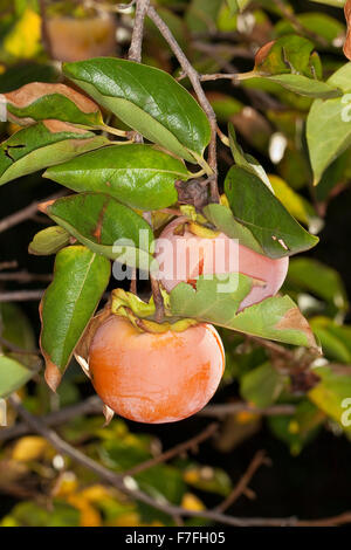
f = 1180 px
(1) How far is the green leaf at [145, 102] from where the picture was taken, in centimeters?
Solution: 60cm.
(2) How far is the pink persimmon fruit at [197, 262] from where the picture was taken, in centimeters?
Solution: 61cm.
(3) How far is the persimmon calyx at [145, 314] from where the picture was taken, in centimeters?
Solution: 64cm.
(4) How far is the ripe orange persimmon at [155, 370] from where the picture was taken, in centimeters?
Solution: 61cm.
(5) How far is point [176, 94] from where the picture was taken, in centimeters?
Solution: 61cm.
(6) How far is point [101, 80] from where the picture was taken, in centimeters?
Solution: 59cm.
